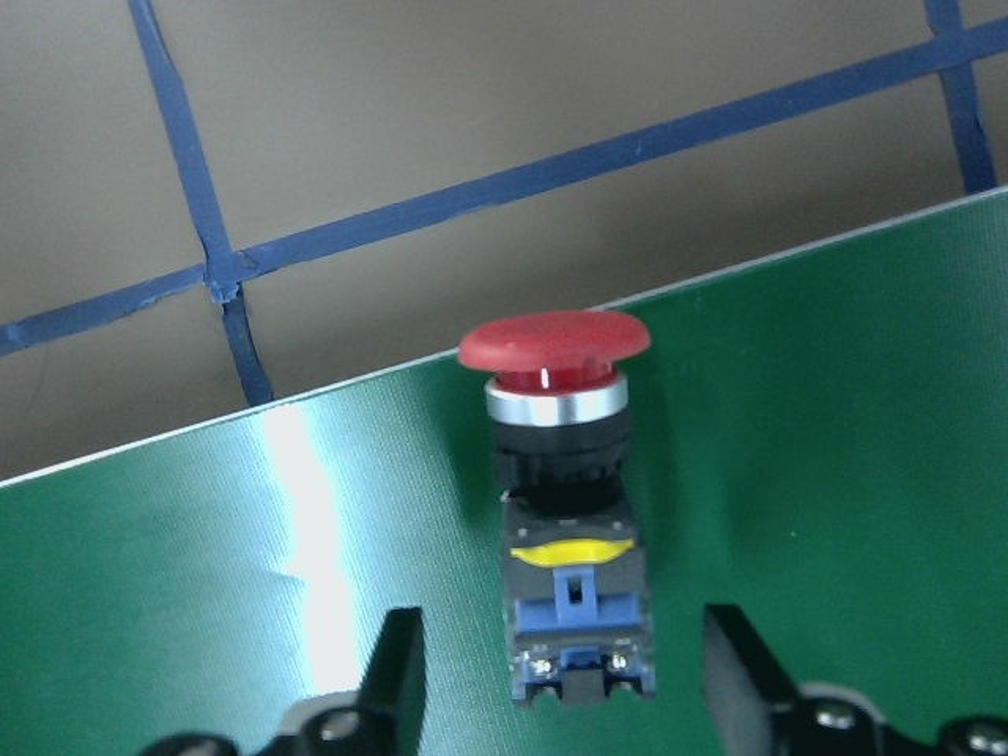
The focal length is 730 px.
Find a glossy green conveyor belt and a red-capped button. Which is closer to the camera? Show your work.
Glossy green conveyor belt: at (205, 575), depth ≈ 18.4 cm
Red-capped button: at (564, 350), depth ≈ 14.8 cm
Depths: 14.8 < 18.4
Closer: red-capped button
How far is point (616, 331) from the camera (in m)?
0.154
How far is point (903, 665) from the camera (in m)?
0.174
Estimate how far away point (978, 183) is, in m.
0.226
